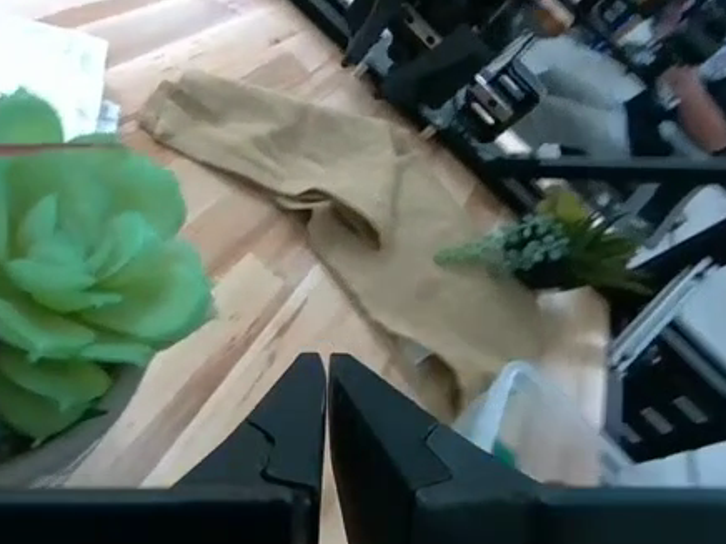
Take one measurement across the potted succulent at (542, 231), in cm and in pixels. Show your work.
Actual span ≈ 9.3 cm
Opposite edges: (541, 290), (543, 200)
Apparent span = sqrt((543 - 541)^2 + (290 - 200)^2) = 90 px
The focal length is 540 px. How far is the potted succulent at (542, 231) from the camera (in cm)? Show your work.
Distance = focal length * actual span / apparent span = 540 * 9.3 / 90 = 55.8 cm
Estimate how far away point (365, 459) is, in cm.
7.7
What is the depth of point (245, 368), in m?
0.344
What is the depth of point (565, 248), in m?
0.519
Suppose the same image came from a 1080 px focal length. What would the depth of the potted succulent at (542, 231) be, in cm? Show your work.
Distance = focal length * actual span / apparent span = 1080 * 9.3 / 90 = 111.6 cm
